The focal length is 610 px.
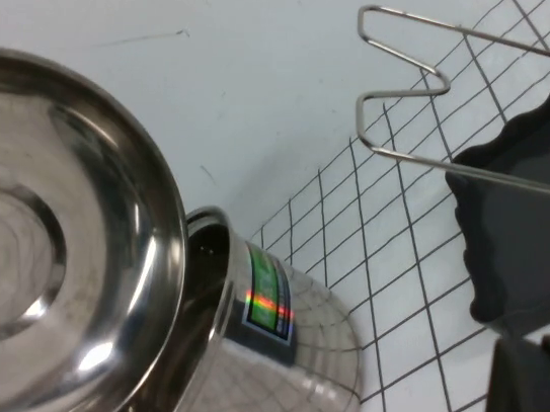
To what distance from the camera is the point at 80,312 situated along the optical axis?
1.149ft

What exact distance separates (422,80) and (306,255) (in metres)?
0.20

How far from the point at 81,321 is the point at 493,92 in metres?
0.34

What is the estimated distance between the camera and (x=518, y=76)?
45.4cm

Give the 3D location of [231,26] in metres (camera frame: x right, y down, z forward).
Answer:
(-0.038, -0.157, 0.545)

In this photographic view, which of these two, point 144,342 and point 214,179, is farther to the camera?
point 214,179

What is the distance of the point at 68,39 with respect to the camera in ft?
1.80

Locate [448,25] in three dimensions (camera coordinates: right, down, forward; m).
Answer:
(0.156, -0.163, 0.556)

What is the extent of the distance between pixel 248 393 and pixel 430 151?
0.827 ft

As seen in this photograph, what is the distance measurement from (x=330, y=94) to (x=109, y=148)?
0.30 metres

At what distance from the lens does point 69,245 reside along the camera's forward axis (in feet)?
1.15

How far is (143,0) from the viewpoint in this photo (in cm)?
52.7

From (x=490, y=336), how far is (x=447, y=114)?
0.701ft

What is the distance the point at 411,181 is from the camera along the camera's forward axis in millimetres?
497

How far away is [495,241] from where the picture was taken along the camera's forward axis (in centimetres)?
38.8

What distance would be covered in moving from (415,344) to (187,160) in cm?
33.6

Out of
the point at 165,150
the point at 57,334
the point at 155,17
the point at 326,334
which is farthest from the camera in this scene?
the point at 165,150

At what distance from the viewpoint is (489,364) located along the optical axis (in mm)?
344

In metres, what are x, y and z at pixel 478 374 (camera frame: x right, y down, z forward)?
(0.116, 0.096, 0.347)

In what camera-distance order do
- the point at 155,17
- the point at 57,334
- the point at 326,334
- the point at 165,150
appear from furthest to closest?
1. the point at 165,150
2. the point at 155,17
3. the point at 326,334
4. the point at 57,334

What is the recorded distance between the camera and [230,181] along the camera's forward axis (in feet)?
2.19

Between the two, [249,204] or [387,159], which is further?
[249,204]

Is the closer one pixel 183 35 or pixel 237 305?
pixel 237 305
